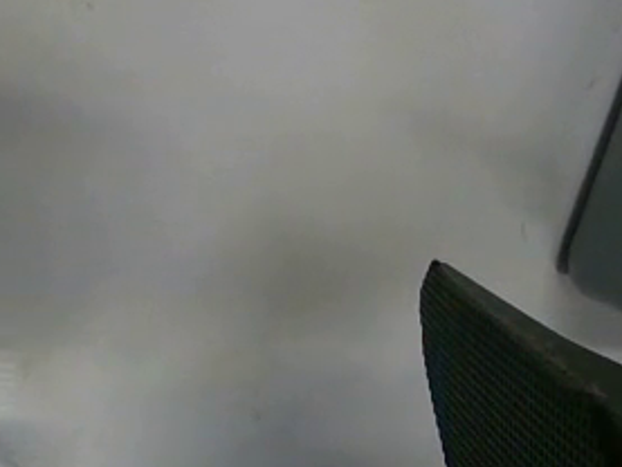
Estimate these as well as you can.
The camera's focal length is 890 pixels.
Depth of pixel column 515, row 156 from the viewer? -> approx. 50.8 centimetres
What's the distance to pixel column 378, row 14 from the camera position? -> approx. 37.8 centimetres
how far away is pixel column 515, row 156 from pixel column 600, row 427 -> approx. 43.5 centimetres
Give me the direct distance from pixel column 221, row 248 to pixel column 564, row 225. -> approx. 30.2 centimetres
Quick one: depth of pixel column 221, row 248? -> approx. 35.6 centimetres
